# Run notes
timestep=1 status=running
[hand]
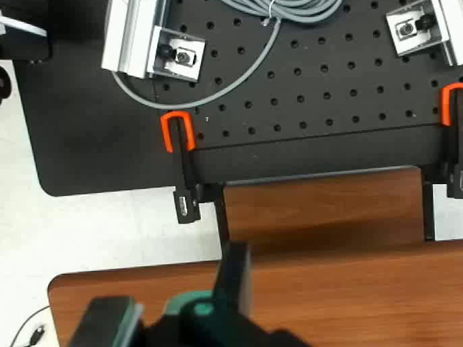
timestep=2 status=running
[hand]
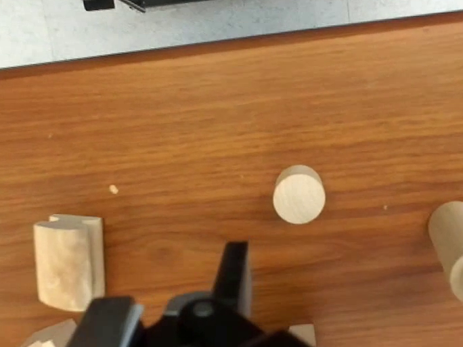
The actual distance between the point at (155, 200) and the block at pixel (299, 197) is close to 98 mm.
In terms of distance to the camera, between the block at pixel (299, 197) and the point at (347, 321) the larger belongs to the point at (347, 321).
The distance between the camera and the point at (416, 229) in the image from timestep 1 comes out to 530 mm.
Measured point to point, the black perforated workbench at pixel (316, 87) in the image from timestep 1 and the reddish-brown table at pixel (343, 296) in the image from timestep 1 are 213 mm apart.
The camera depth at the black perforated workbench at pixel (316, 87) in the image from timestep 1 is 482 mm.
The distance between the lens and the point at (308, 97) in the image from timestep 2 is 294 mm.
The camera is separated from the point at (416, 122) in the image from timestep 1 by 471 mm.
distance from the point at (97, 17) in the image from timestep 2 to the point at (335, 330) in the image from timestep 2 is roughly 950 mm
